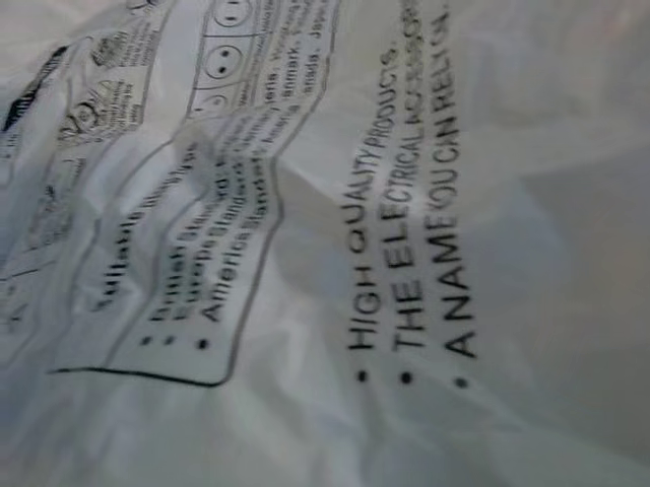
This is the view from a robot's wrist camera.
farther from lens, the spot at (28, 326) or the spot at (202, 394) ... The spot at (28, 326)
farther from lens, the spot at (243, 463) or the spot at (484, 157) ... The spot at (484, 157)
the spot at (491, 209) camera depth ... 88 mm
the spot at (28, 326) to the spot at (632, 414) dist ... 147 mm
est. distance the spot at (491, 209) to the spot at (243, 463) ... 71 mm
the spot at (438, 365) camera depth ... 79 mm
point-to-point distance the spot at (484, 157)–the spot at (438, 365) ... 51 mm
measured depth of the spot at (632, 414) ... 69 mm
